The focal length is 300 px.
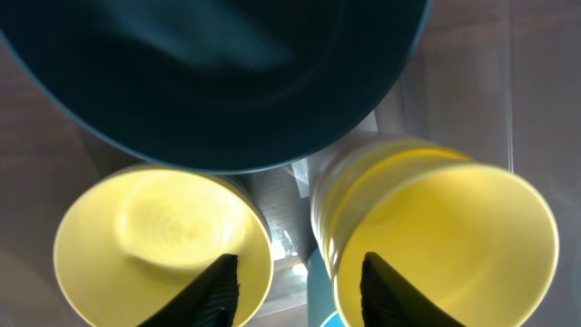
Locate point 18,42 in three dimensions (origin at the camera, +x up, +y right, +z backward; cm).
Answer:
(4.5, -10.1, -10.8)

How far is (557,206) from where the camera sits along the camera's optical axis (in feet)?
0.898

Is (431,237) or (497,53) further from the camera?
(497,53)

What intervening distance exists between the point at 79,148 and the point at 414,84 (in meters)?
0.253

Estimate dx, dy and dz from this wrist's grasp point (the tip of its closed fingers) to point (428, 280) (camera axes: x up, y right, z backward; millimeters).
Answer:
(-22, 67, -46)

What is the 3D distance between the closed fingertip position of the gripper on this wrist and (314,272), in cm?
13.7

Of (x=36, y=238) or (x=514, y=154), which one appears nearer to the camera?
(x=36, y=238)

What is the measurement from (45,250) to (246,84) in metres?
0.207

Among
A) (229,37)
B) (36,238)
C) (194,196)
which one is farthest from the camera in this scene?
(36,238)

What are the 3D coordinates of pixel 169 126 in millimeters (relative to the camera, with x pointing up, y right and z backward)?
(18, -61, -146)

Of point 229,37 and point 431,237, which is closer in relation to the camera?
point 431,237

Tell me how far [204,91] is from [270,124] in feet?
0.169

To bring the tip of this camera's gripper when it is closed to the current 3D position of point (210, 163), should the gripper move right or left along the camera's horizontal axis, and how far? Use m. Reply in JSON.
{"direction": "left", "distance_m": 0.036}

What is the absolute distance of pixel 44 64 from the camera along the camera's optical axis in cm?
11.5

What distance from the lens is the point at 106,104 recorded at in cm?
13.1

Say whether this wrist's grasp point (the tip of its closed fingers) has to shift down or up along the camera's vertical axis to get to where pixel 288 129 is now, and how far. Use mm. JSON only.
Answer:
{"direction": "up", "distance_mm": 51}

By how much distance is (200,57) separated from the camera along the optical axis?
18.0 cm

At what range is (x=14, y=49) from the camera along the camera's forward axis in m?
0.106

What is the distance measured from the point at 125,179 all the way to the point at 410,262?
0.164 meters

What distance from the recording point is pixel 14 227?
0.221 m

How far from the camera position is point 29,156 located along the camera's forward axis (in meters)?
0.208

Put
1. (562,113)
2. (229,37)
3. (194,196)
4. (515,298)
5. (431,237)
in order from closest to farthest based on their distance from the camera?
(515,298), (431,237), (229,37), (194,196), (562,113)

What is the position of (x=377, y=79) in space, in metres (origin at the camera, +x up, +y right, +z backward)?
(0.038, 0.038, -0.133)

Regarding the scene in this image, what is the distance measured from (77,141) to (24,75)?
0.051 m

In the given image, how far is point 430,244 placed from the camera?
151 millimetres

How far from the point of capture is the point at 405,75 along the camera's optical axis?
8.76 inches

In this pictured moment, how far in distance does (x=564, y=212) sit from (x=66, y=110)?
1.272 ft
